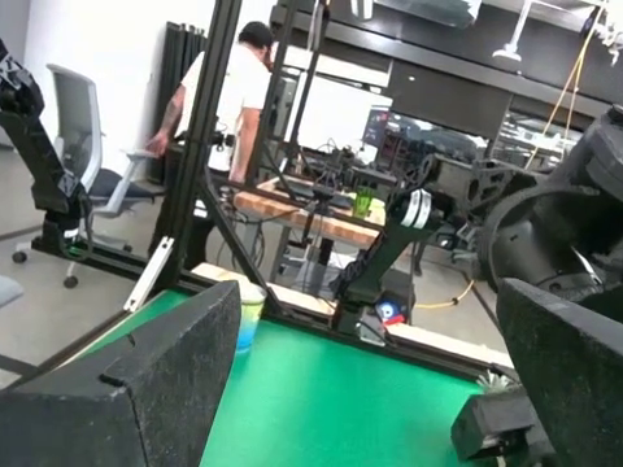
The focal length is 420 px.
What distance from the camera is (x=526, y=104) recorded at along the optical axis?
4426 mm

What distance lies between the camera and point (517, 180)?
29.1 cm

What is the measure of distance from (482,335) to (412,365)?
2.847m

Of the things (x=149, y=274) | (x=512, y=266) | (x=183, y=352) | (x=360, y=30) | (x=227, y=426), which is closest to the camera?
(x=183, y=352)

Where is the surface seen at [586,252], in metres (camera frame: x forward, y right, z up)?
(0.245, 0.166, -0.011)

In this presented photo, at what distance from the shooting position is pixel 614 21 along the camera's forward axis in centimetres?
390.0

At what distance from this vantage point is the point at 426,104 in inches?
180.30

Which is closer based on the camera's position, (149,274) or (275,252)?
(149,274)

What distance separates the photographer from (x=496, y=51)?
14.360ft

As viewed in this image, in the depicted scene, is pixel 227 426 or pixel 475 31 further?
pixel 475 31

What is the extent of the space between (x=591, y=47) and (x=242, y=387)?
519.1 cm

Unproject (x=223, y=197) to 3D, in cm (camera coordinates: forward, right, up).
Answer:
(190.6, -38.4, 15.8)

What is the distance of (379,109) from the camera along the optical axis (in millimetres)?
3806

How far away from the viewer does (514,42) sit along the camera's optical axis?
14.051 ft

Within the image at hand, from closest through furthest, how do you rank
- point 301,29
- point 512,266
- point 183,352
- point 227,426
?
point 183,352 → point 512,266 → point 227,426 → point 301,29

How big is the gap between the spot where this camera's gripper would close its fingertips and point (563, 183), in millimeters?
195

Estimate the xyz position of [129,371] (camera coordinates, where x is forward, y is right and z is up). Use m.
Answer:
(0.063, -0.026, -0.020)

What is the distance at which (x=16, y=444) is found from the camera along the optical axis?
42 millimetres

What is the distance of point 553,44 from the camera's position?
4.282m

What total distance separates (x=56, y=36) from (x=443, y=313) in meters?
4.209

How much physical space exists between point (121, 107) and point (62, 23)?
32.02 inches

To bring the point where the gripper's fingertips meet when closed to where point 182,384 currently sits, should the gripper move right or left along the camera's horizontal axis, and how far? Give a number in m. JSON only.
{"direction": "left", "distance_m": 0.040}

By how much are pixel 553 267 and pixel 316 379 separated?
0.508 m

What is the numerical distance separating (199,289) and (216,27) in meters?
0.487

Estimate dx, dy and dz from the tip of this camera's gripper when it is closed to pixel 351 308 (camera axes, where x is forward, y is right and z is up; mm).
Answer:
(724, 61, -128)

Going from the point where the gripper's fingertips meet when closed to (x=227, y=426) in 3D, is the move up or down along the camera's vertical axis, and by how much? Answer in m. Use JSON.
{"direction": "down", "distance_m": 0.223}

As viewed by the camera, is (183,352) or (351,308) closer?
(183,352)
